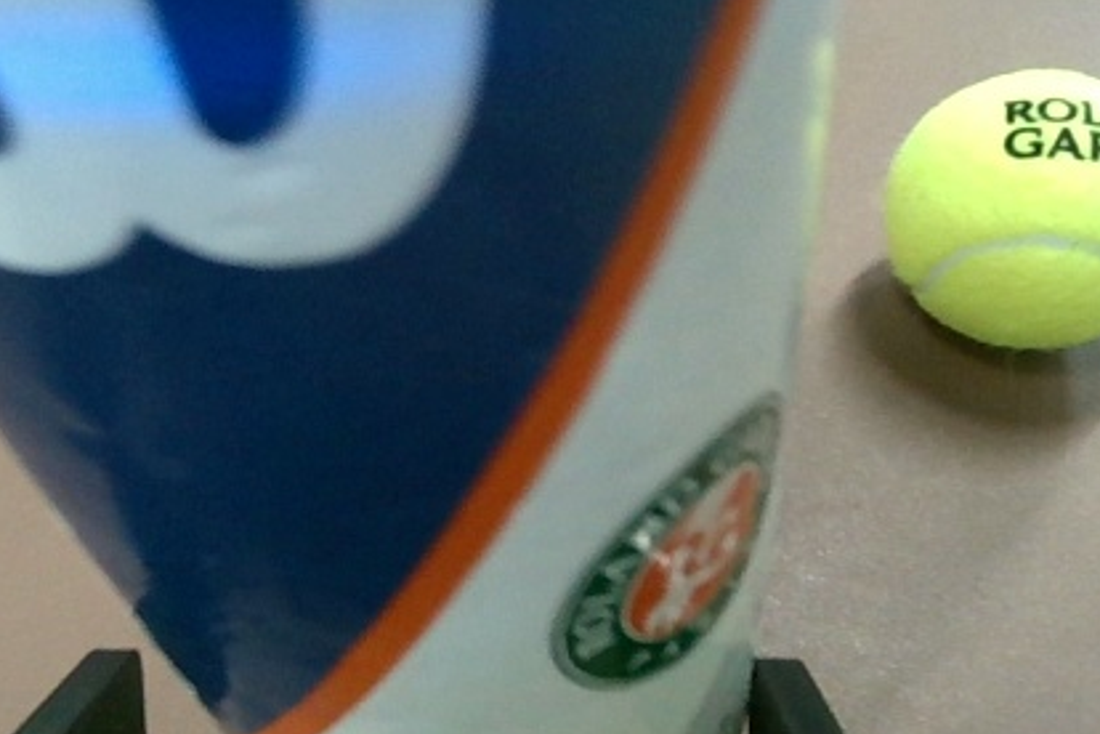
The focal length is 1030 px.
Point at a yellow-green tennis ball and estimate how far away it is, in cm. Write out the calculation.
Position in the image: (1040, 200)
Opposite edges: (1041, 70), (1041, 347)
Size in pixels = 347 - 70 = 277 px
Real size: about 6.3 cm
Depth = focal length * real size / size in pixels = 1030 * 6.3 / 277 = 23.4 cm
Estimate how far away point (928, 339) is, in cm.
26.4
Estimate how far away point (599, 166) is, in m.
0.068
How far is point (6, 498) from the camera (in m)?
0.232
